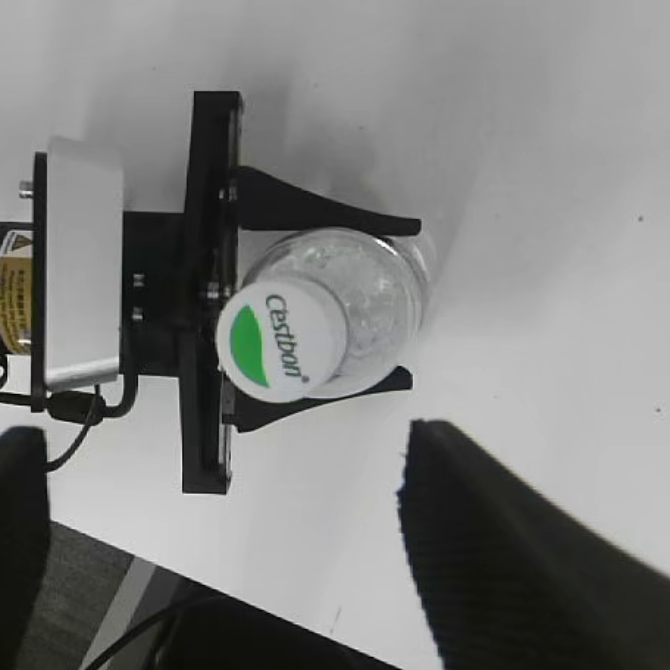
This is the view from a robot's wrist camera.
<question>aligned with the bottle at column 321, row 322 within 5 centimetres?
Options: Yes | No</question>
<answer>Yes</answer>
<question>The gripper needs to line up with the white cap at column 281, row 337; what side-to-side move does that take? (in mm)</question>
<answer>14 millimetres right</answer>
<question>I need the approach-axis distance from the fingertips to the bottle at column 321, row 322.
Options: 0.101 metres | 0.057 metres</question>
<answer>0.057 metres</answer>
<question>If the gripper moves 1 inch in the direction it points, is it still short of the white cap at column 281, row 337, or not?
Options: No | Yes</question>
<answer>Yes</answer>
